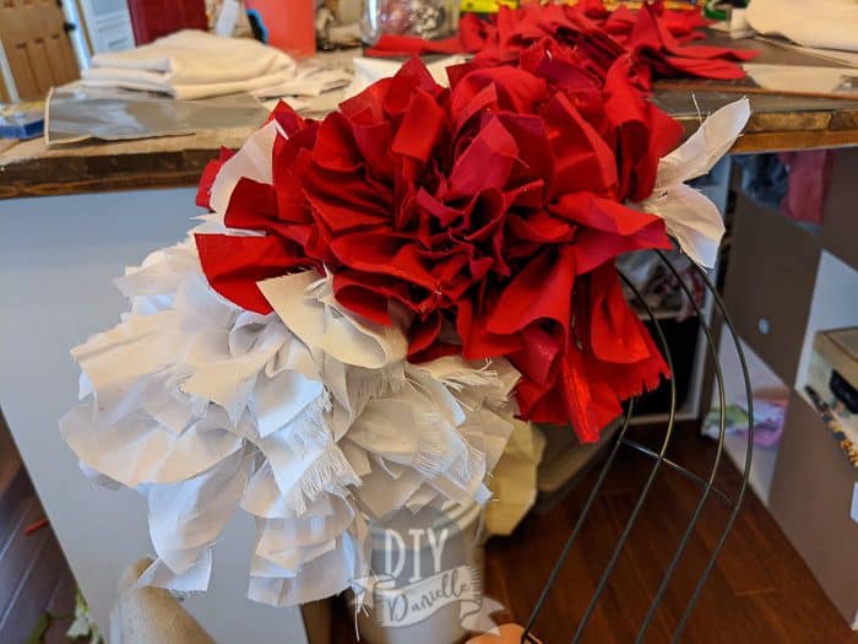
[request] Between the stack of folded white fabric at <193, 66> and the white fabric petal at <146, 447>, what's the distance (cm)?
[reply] My estimate is 49.5 cm.
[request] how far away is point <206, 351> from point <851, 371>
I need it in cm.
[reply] Just about 84.5 cm.
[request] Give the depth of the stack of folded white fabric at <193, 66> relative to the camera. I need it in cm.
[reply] The stack of folded white fabric at <193, 66> sits about 99.5 cm away.
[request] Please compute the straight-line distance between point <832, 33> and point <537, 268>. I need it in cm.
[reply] roughly 66.0 cm
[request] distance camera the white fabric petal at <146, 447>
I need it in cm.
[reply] I'd estimate 62.0 cm.
